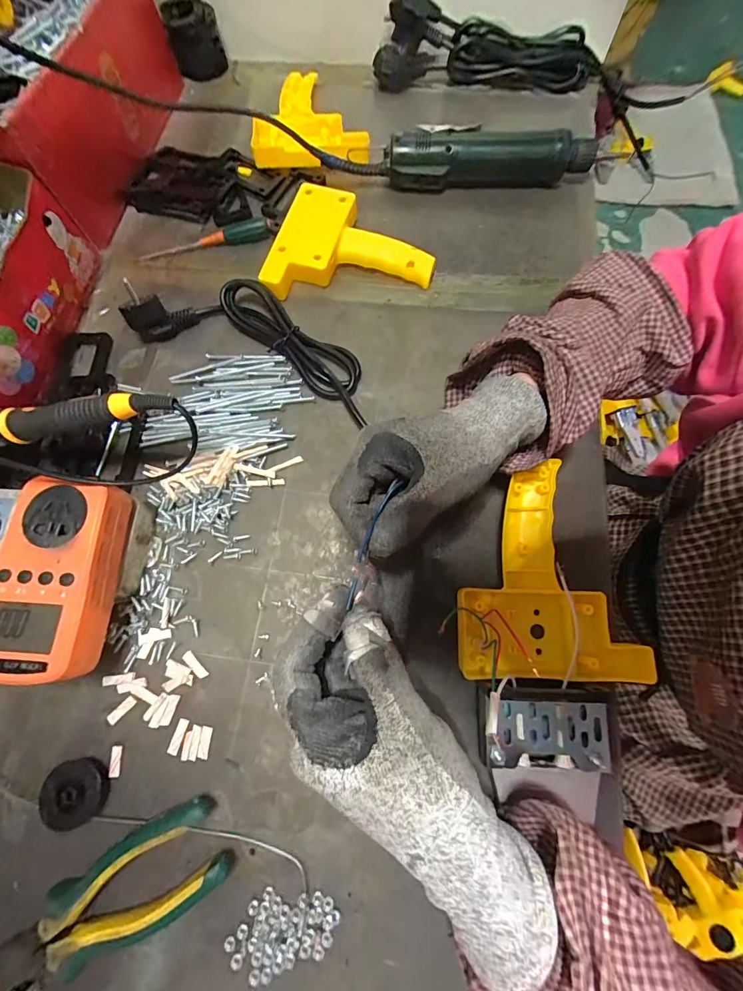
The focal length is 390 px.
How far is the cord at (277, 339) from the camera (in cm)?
35.1
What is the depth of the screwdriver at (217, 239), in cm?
40.7
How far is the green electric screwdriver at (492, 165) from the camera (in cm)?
41.3
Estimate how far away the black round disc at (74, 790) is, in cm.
25.9
